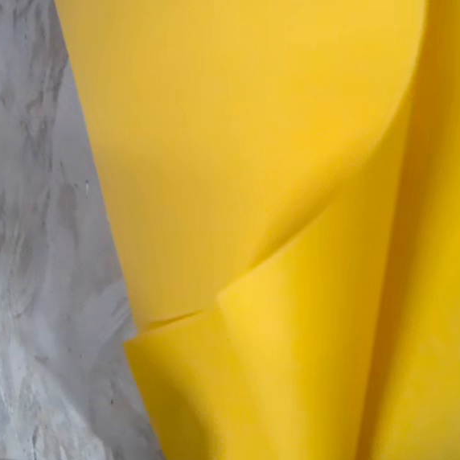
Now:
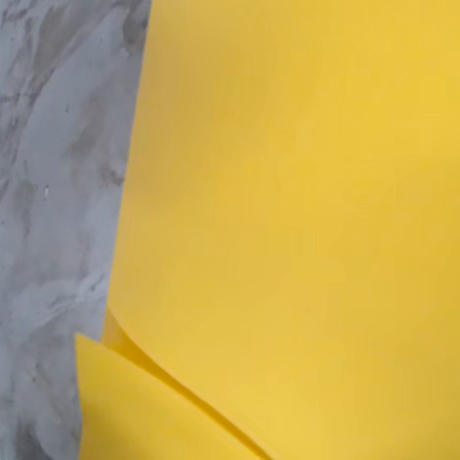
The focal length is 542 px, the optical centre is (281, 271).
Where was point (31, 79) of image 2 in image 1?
[50, 69]
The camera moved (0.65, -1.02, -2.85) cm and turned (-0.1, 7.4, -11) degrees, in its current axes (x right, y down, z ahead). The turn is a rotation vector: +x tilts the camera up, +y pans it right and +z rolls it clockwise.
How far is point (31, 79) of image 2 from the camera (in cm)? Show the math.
Same point in image 1: (50, 69)
Lens distortion: small, but non-square pixels can throw off triangulation
Depth by eye: about 17.6 cm
